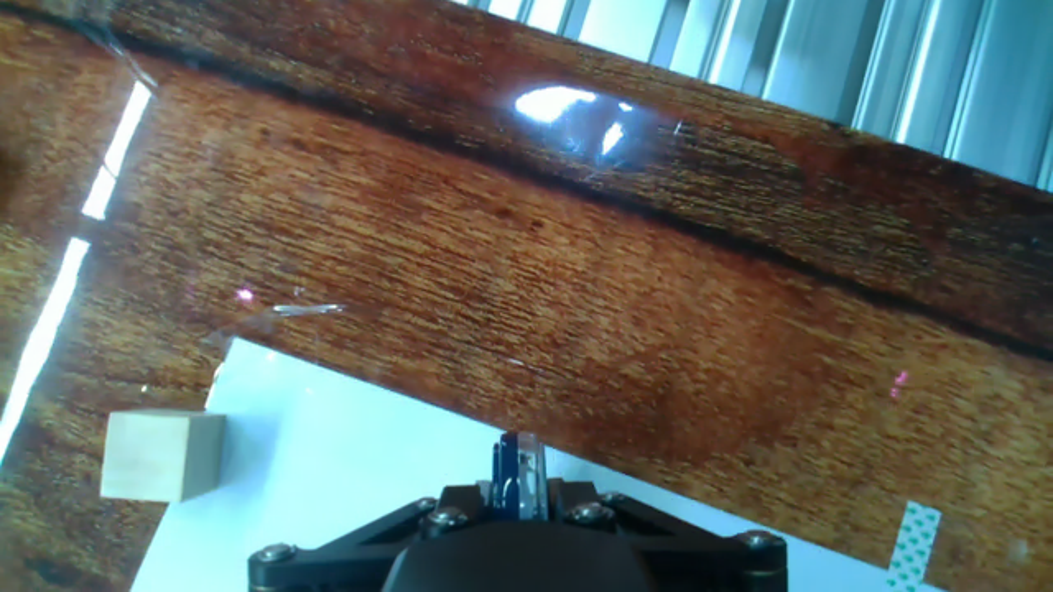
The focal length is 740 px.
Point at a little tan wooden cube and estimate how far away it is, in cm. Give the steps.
Pixel: (162, 454)
Endpoints: (158, 500), (166, 410)
Apparent span = sqrt((166 - 158)^2 + (500 - 410)^2) = 90 px
True span: about 3.1 cm
Distance from the camera = focal length * true span / apparent span = 740 * 3.1 / 90 = 25.5 cm
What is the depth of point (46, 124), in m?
0.310
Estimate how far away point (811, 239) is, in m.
0.297
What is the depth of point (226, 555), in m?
0.288
